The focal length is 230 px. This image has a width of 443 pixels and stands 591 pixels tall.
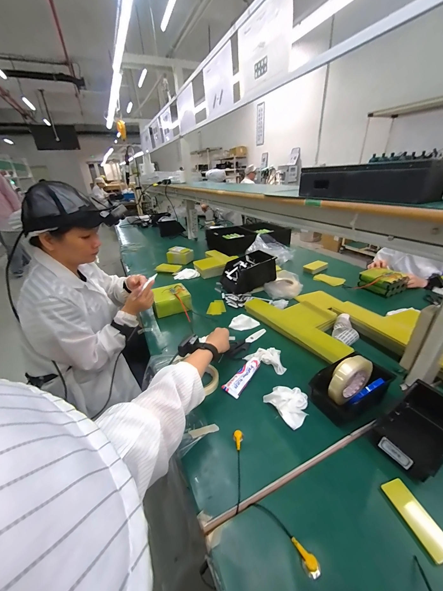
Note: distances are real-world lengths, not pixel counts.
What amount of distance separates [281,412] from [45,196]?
813 millimetres

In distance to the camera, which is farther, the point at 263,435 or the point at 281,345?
the point at 281,345

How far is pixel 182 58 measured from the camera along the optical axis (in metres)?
1.369

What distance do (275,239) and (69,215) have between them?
50.12 inches

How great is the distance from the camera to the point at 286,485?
40.8 cm

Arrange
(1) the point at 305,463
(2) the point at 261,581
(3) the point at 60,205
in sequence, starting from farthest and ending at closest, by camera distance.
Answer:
(3) the point at 60,205
(1) the point at 305,463
(2) the point at 261,581

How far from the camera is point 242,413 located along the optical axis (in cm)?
53.7

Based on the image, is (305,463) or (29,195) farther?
(29,195)

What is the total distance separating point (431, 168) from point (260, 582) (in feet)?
2.117

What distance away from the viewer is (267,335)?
2.581ft

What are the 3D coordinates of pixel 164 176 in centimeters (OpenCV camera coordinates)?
(-49.7, -103.8, 204.7)

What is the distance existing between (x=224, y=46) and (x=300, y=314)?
1100 mm

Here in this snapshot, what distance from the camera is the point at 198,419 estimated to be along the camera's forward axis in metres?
0.526

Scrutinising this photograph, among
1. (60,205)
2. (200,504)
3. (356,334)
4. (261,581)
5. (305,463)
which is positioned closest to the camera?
(261,581)

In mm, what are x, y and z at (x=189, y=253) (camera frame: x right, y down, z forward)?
(-201, -259, 1450)

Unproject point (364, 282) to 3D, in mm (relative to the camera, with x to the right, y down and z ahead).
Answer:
(626, -53, 1017)

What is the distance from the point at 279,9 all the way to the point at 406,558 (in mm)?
1231

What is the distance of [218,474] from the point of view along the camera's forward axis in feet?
1.410

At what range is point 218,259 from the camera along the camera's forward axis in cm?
128.3

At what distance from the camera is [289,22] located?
2.272ft

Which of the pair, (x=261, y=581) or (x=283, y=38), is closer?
(x=261, y=581)

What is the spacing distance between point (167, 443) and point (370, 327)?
688mm

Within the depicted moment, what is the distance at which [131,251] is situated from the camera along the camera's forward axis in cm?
174.3
